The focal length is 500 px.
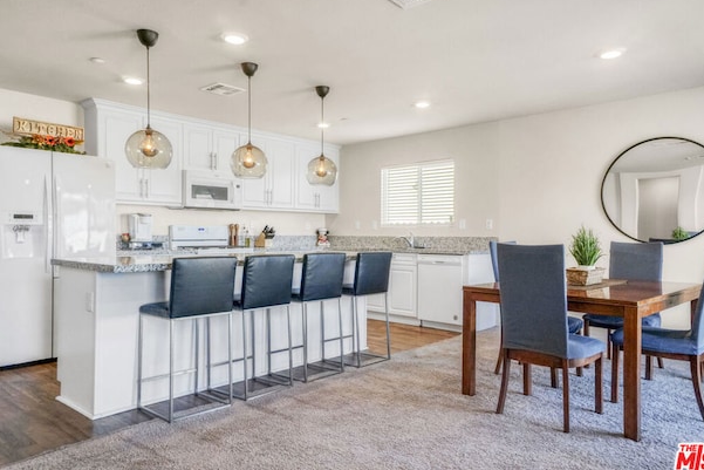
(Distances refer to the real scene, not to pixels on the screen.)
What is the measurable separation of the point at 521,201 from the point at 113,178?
13.2 feet

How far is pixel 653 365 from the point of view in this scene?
386 cm

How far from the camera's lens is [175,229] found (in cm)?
551

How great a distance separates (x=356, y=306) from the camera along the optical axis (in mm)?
4194

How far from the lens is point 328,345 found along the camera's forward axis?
4.08m

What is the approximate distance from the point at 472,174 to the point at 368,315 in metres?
2.13

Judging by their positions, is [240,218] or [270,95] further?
[240,218]

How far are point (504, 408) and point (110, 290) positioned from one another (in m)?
2.35

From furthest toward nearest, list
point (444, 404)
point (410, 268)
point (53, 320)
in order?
point (410, 268)
point (53, 320)
point (444, 404)

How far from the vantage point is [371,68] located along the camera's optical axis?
381 cm

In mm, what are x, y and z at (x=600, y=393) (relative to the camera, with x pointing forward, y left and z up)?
(2813, -1398, -890)

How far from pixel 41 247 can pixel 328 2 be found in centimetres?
301

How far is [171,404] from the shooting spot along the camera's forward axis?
268 cm

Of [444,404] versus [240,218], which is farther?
[240,218]

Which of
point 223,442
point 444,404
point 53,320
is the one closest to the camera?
point 223,442

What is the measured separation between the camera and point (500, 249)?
2763mm

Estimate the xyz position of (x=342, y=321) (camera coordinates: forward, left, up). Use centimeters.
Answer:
(420, 8, -73)

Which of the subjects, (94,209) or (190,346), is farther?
(94,209)

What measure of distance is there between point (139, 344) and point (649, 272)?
360 cm

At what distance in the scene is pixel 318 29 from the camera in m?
3.11

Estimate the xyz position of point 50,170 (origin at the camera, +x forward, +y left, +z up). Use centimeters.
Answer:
(408, 244, 52)

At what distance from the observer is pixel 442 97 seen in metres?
4.60

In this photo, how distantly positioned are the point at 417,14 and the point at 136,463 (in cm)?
272
